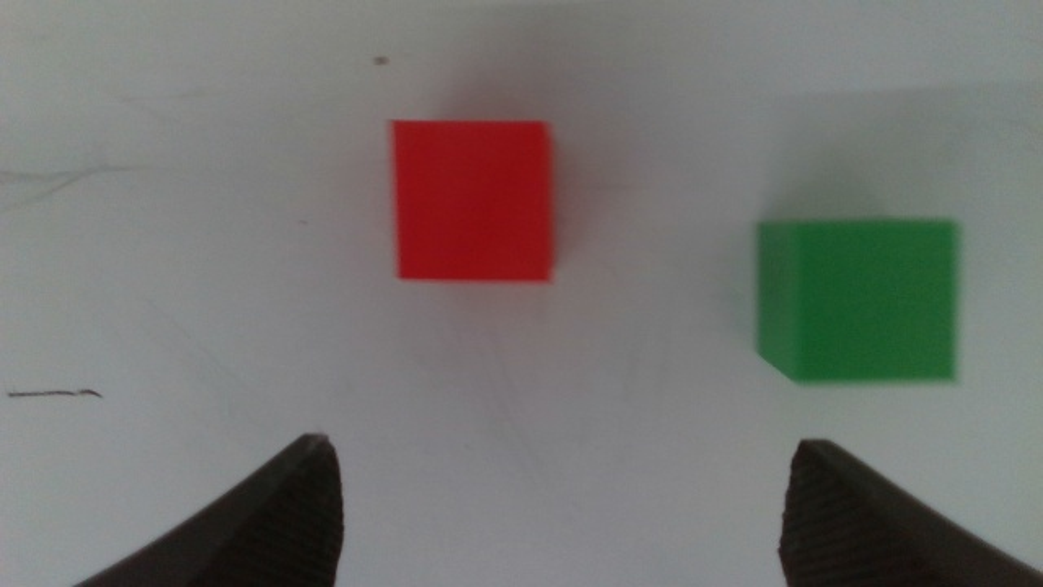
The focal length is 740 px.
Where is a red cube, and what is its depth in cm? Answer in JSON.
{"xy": [473, 199], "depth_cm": 22.6}
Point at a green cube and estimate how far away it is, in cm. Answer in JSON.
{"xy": [858, 297], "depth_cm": 22.7}
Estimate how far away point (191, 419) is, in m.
0.29
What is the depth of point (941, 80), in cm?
26.7
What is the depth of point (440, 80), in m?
0.28
